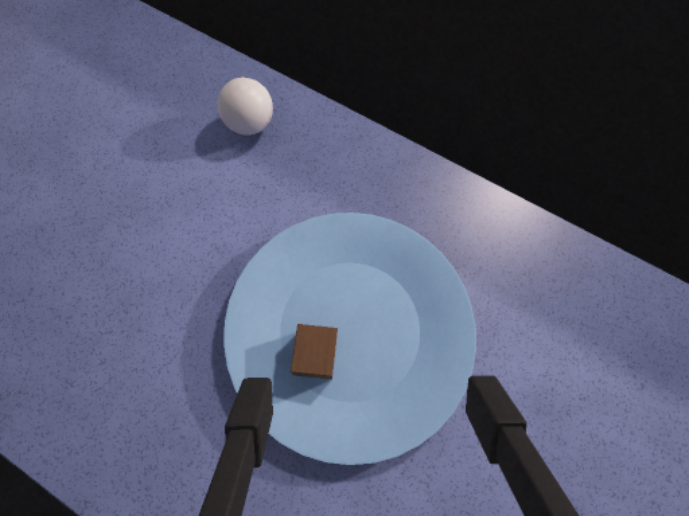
> Depth ordering question: the block @ column 314, row 351 in front of the spot at pixel column 684, row 260 relative to the camera?
Options: No | Yes
Yes
> Estimate the true distance between the block @ column 314, row 351 and the ball @ column 245, row 106.
Options: 94 mm | 200 mm | 137 mm | 292 mm
292 mm
> Give the 3D distance separating the plate @ column 378, row 340 and the spot at pixel column 419, row 496.
Options: 152 mm | 464 mm | 266 mm | 810 mm
152 mm
> Figure out whether the spot at pixel column 495, row 210 or the plate @ column 378, row 340 is nearer the camera.
Options: the spot at pixel column 495, row 210 | the plate @ column 378, row 340
the plate @ column 378, row 340
> The spot at pixel column 481, row 341 to the spot at pixel column 495, row 210, how far?
Options: 166 mm | 331 mm
166 mm
> From the camera, how far is the ball @ column 245, row 106?
Options: 1045 mm | 480 mm
480 mm
> Is the distance from the camera to the spot at pixel column 419, row 496 greater than the distance to the spot at pixel column 276, row 172?
Options: No | Yes
No
> What is the depth value of the spot at pixel column 481, row 341?
Options: 450 mm | 276 mm | 734 mm | 169 mm
450 mm
